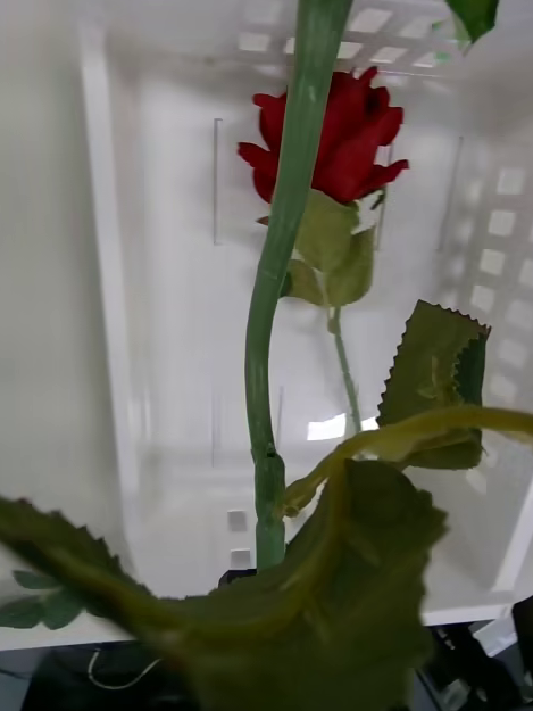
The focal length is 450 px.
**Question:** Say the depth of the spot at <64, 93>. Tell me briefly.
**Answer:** Estimated at 0.258 m.

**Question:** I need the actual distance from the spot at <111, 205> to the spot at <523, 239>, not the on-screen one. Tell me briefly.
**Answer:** Estimated: 0.251 m.

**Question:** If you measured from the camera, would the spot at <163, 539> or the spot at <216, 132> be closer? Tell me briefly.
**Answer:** Should be the spot at <216, 132>.

